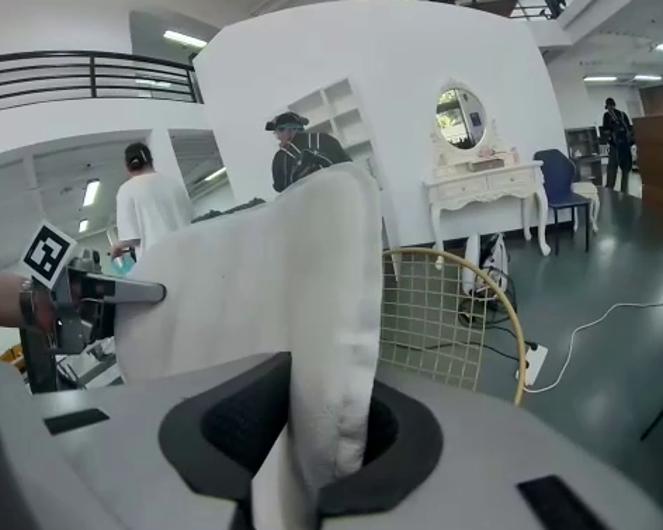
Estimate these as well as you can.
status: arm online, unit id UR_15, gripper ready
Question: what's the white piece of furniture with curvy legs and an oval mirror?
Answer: a vanity table

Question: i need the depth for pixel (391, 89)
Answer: 1.58 m

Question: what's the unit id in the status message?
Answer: the unit id is UR_15.

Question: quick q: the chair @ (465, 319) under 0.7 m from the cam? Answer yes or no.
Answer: no

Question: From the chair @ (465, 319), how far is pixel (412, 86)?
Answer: 1.93 m

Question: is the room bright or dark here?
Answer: brightly lit

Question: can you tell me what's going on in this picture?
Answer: a gripper is holding a thick white padded item in a bright room, with people, a vanity table and a blue chair in the background.

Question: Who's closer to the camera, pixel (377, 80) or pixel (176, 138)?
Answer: pixel (377, 80)

